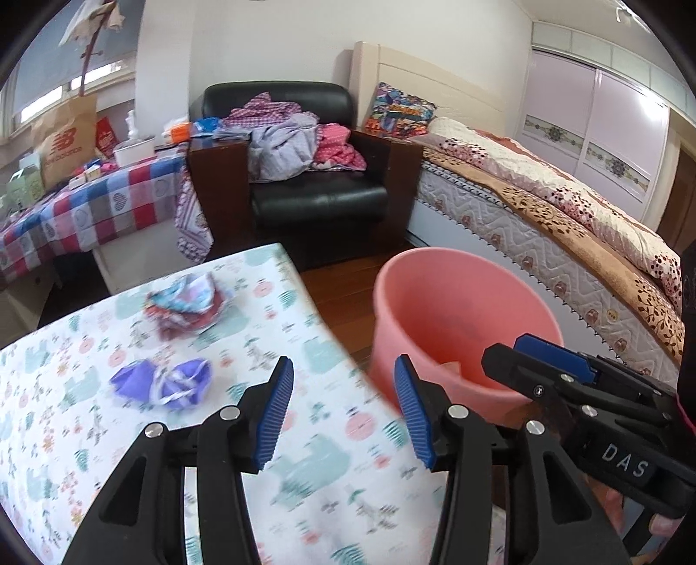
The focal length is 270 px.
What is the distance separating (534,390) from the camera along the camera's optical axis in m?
0.091

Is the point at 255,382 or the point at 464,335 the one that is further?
the point at 464,335

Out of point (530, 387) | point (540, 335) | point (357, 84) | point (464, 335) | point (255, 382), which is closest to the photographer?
point (530, 387)

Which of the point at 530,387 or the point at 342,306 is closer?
the point at 530,387

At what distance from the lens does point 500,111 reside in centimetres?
180.9

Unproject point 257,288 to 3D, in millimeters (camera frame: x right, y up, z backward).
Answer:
(-97, 7, -284)

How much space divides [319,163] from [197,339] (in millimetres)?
931

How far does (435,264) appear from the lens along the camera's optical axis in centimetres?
33.3

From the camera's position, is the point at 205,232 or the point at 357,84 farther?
the point at 357,84

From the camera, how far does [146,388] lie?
0.158m

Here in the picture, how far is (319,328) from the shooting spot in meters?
0.245

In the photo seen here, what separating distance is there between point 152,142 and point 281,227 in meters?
0.603

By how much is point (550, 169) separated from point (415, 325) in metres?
1.177

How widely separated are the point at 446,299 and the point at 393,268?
12.8 cm

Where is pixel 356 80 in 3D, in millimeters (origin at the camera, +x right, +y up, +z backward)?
(58, 1231, -1168)

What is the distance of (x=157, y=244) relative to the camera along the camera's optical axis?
0.728m

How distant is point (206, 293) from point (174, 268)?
2.514 feet

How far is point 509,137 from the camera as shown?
6.912ft

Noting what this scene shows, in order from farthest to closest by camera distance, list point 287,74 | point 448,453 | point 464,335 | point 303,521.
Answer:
point 287,74, point 464,335, point 303,521, point 448,453

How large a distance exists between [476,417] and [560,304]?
2.987ft

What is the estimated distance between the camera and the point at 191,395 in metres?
0.170

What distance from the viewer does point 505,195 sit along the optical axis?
77.5 cm

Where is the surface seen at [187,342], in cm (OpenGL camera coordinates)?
(-15.2, -4.5, -22.2)
